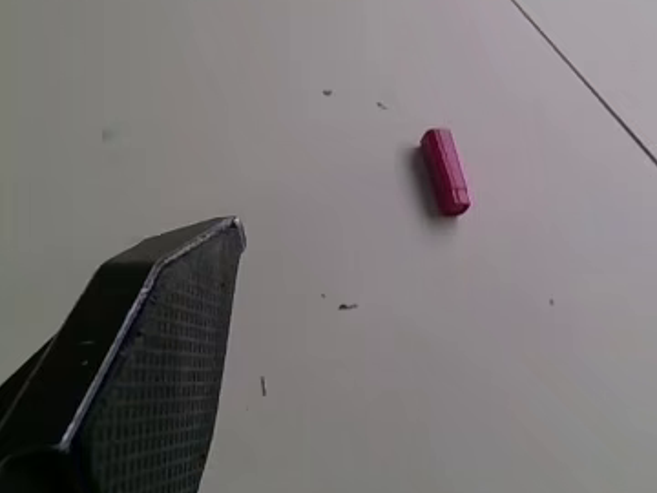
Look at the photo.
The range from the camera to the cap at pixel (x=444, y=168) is 25.7 centimetres.
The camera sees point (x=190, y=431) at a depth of 8.4 centimetres.
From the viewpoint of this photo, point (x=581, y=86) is 32.6 centimetres away.
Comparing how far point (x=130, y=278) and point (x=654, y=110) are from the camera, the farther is point (x=654, y=110).
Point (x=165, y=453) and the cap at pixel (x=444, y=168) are 19.7 centimetres apart.
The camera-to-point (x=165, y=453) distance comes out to 7.6 centimetres.
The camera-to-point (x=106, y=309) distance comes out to 7.2 centimetres.
